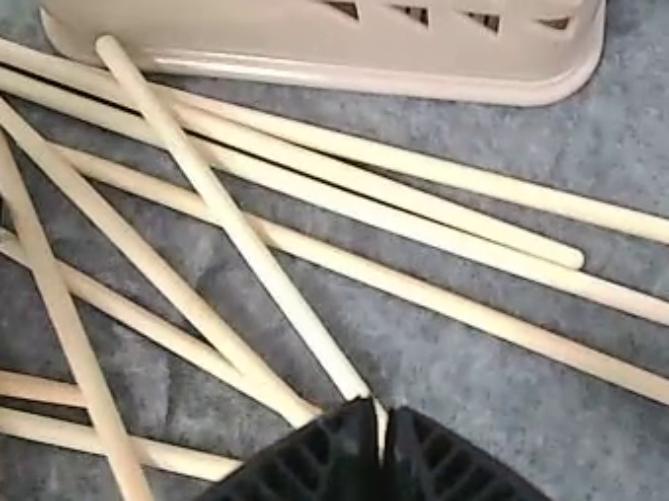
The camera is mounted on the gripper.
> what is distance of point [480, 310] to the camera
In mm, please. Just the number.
207
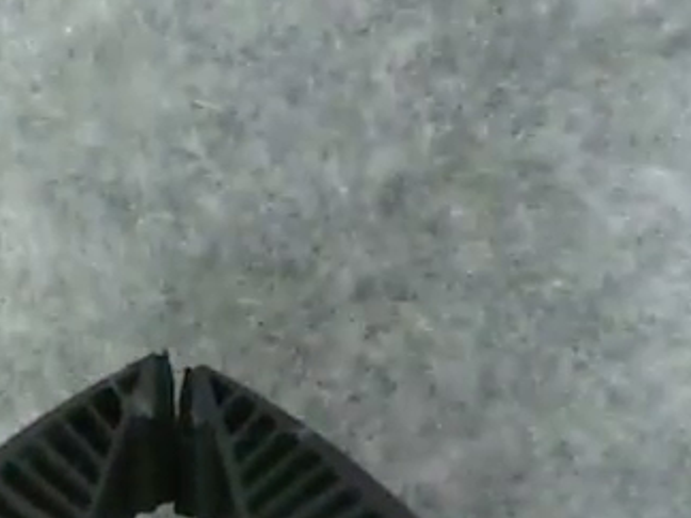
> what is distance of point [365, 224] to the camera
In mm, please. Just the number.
140
